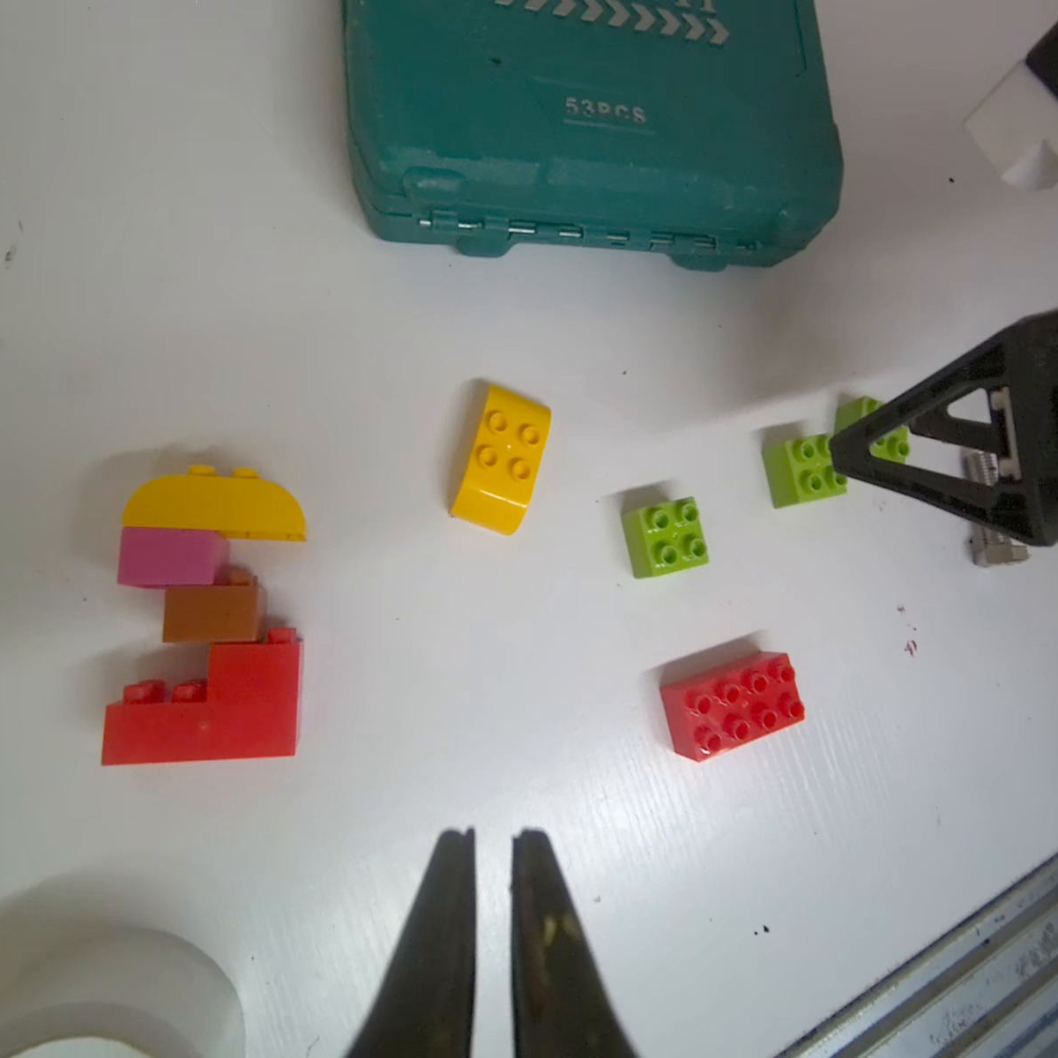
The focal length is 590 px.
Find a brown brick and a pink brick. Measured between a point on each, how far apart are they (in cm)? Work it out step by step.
Brown brick: at (206, 614), depth ≈ 21.5 cm
Pink brick: at (165, 556), depth ≈ 21.4 cm
Offset across the image ≈ 2.5 cm
Depth offset = 21.5 − 21.4 = 0.1 cm
Distance = √(offset across the image² + depth offset²) = √(2.5² + 0.1²) = 2.5 cm
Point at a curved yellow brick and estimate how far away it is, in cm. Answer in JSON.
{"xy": [242, 504], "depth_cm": 22.4}
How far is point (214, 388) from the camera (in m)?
0.255
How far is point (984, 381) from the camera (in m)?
0.213
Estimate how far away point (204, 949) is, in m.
0.227
